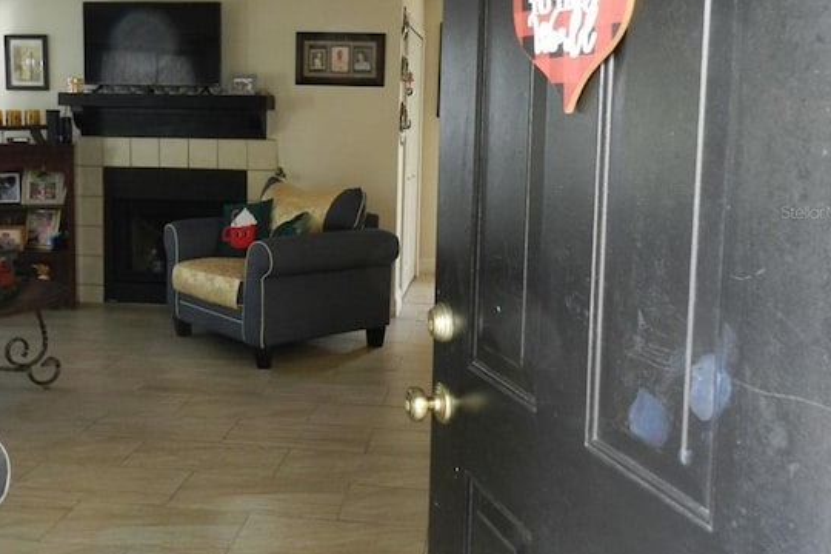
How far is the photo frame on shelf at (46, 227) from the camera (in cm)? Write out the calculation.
Edges: (43, 208), (43, 250)
True span: about 29.9 cm
Span in pixels = 250 - 208 = 42 px
Focal length: about 840 px
Distance = focal length * true span / span in pixels = 840 * 29.9 / 42 = 598.0 cm
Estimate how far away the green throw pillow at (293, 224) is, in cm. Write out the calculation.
Edges: (271, 235), (310, 219)
True span: about 24.6 cm
Span in pixels = sqrt((310 - 271)^2 + (235 - 219)^2) = 42 px
Distance = focal length * true span / span in pixels = 840 * 24.6 / 42 = 492.0 cm
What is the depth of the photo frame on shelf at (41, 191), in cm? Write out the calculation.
Edges: (22, 189), (66, 189)
True span: about 31.7 cm
Span in pixels = 66 - 22 = 44 px
Distance = focal length * true span / span in pixels = 840 * 31.7 / 44 = 605.2 cm
